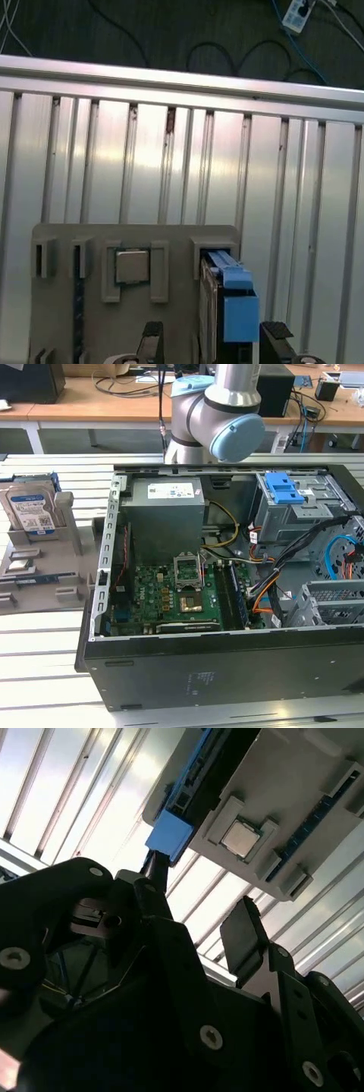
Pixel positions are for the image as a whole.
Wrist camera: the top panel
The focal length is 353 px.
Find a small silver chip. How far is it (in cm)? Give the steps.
Location: (131, 266)
Edge pixels: (132, 250), (132, 284)
Size in pixels = 284 - 250 = 34 px
True size ~ 3.3 cm
Depth = focal length * true size / size in pixels = 353 * 3.3 / 34 = 34.3 cm
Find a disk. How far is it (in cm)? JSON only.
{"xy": [234, 306], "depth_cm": 20.4}
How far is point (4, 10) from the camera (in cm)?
120.6
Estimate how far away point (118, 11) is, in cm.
121.1
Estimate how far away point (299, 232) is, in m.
0.369
